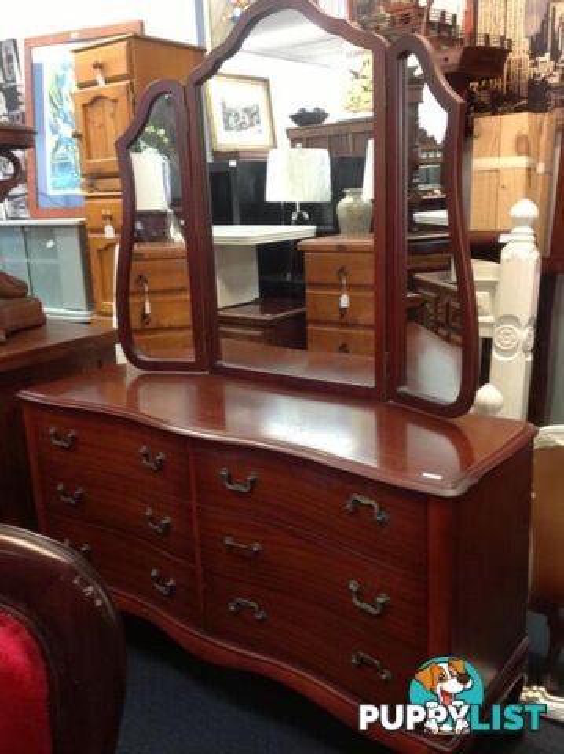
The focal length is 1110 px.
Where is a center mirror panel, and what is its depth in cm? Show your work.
Position in the image: (294, 201)
Endpoints: (288, 10), (300, 377)
Apparent span = sqrt((300 - 288)^2 + (377 - 10)^2) = 367 px
Actual span ≈ 92.0 cm
Distance = focal length * actual span / apparent span = 1110 * 92.0 / 367 = 278.3 cm
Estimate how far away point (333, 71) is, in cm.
273.8
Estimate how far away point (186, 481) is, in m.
2.621
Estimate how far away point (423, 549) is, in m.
2.250
